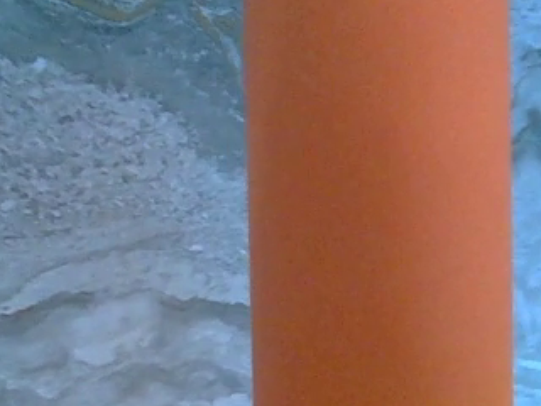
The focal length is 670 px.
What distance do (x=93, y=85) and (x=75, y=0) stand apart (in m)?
0.020

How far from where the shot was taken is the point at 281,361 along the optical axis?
0.070m

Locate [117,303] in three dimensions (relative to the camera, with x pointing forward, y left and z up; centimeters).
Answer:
(17.2, 3.8, -2.6)

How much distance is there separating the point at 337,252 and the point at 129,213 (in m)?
0.116

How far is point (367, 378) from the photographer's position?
0.066 m

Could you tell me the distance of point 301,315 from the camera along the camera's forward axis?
0.069 metres

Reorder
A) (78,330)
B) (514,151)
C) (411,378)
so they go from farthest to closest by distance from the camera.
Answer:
(514,151), (78,330), (411,378)

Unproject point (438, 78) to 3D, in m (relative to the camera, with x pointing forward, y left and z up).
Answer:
(0.068, -0.017, 0.013)

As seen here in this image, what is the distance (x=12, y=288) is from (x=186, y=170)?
5.3 centimetres

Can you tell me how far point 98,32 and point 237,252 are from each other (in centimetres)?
6.7

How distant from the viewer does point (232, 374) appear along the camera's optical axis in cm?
19.1

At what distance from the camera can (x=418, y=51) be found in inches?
2.68

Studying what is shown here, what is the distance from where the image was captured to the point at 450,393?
6.6cm

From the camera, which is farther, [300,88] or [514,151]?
[514,151]

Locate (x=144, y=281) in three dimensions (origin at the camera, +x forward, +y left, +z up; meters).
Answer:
(0.177, 0.032, -0.021)

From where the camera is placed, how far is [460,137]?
0.225ft

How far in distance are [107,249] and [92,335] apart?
0.022 metres

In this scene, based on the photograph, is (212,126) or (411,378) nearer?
(411,378)

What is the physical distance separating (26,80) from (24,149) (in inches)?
0.62

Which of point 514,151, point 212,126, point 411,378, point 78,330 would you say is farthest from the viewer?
point 514,151

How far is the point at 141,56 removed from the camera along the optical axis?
18.0 cm

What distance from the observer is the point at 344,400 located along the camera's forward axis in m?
0.066

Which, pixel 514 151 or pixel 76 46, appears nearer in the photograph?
pixel 76 46
